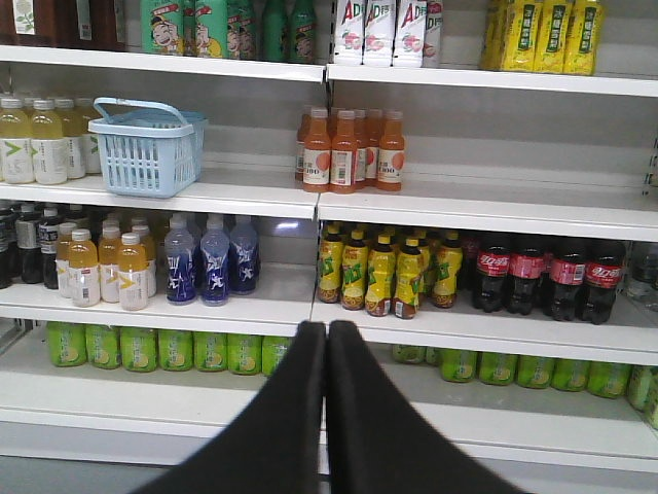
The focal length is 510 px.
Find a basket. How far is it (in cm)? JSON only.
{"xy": [149, 144], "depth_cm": 105.4}
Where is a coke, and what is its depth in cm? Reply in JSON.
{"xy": [491, 268], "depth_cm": 128.2}
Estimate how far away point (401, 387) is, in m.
1.402
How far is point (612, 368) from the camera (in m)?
1.358
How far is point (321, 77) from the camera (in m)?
1.029
